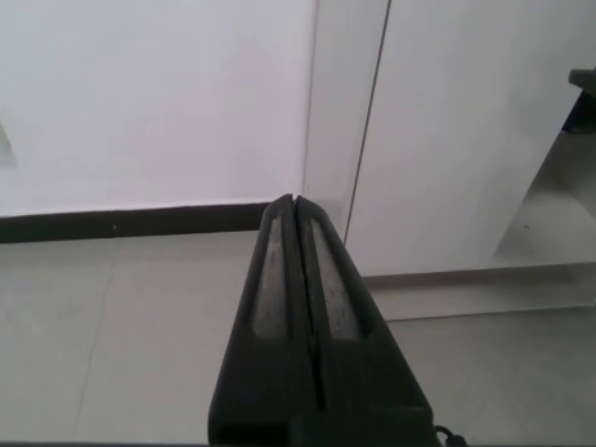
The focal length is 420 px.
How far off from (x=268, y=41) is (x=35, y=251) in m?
0.531

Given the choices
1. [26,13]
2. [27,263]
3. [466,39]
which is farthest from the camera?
[27,263]

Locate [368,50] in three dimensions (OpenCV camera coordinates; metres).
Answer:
(0.062, -0.155, 0.385)

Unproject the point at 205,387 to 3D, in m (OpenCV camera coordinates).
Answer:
(-0.133, 0.232, 0.582)

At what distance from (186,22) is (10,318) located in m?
0.521

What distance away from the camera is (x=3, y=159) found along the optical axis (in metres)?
0.614

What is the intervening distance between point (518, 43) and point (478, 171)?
0.145 metres

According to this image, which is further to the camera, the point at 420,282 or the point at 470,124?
the point at 420,282

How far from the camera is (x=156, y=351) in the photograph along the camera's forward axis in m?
0.612

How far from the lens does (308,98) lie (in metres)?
0.648

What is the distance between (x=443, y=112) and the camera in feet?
1.440

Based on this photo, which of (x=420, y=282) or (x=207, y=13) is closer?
(x=207, y=13)

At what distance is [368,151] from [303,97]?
0.238m

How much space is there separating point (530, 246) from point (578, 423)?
253mm

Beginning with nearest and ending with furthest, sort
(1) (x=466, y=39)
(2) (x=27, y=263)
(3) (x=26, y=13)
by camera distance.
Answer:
(1) (x=466, y=39)
(3) (x=26, y=13)
(2) (x=27, y=263)

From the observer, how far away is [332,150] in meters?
0.535

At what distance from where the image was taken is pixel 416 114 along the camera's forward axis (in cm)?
43.2

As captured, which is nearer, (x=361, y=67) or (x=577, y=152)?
(x=361, y=67)

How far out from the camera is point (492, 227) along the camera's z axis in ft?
1.895

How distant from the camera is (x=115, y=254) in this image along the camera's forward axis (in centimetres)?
71.6

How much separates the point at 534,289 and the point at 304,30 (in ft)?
1.894

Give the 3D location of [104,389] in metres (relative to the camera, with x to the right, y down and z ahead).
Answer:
(-0.274, 0.235, 0.565)

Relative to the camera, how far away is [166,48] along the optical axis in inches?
22.31
